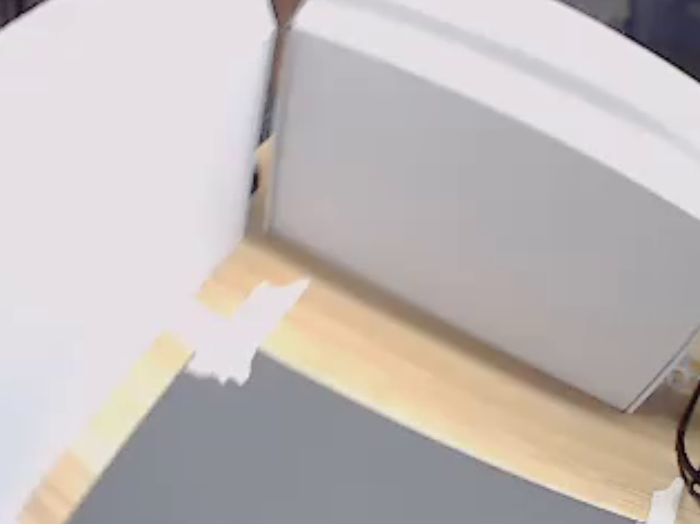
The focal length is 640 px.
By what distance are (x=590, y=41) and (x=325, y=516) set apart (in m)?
0.340

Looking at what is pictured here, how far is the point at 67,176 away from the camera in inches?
10.98

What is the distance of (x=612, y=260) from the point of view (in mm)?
369

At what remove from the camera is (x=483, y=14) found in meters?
0.355

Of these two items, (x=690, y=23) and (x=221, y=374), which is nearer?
(x=221, y=374)

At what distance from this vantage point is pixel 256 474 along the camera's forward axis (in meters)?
0.383

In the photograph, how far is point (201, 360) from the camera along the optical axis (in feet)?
1.427

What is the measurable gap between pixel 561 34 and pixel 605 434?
0.970 ft

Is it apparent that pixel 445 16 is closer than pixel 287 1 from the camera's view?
Yes

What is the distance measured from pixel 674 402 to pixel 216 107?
16.90 inches

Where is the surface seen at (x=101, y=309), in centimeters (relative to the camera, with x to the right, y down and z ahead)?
(-15.2, 2.9, 35.4)

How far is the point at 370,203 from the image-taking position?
0.447 meters

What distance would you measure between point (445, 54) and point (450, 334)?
21.9cm

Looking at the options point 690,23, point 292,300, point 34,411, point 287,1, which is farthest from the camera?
point 287,1

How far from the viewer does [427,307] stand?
0.488m

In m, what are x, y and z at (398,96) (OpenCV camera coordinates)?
(0.029, -0.101, 0.376)

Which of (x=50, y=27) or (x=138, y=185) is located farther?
(x=138, y=185)

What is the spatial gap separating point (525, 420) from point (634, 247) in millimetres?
157

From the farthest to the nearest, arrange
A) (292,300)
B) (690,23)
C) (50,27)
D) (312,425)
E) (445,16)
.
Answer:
(690,23)
(292,300)
(312,425)
(445,16)
(50,27)

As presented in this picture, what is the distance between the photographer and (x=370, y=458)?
40.2 centimetres

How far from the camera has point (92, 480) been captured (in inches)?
13.96

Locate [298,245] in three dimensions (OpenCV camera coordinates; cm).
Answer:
(-4.2, -1.4, 52.1)

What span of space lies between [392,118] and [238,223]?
0.164 m
